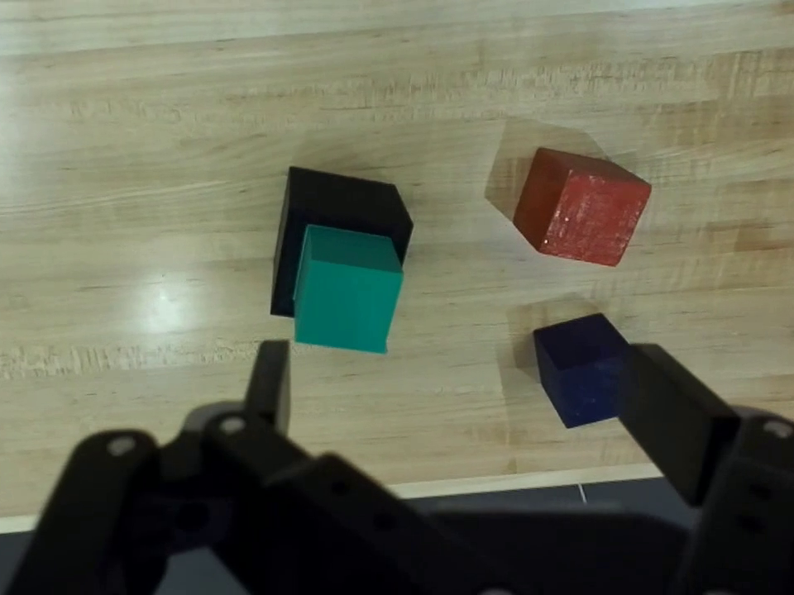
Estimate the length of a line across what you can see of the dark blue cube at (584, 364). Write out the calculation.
Physical size ~ 7.1 cm
Opposite edges: (573, 319), (598, 421)
Size in the image = sqrt((598 - 573)**2 + (421 - 319)**2) = 105 px
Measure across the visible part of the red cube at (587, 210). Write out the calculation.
Physical size ~ 6.8 cm
Opposite edges: (521, 191), (636, 224)
Size in the image = sqrt((636 - 521)**2 + (224 - 191)**2) = 120 px
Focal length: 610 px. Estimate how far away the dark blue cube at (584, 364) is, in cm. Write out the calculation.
Depth = focal length * physical size / size in the image = 610 * 7.1 / 105 = 41.2 cm
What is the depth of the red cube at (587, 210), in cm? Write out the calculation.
Depth = focal length * physical size / size in the image = 610 * 6.8 / 120 = 34.6 cm
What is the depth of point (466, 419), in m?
0.466
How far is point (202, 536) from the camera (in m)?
0.114
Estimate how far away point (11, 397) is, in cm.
43.2
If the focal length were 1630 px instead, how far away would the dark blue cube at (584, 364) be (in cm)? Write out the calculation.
Depth = focal length * physical size / size in the image = 1630 * 7.1 / 105 = 110.2 cm
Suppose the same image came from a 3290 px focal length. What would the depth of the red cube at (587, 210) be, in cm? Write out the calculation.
Depth = focal length * physical size / size in the image = 3290 * 6.8 / 120 = 186.4 cm
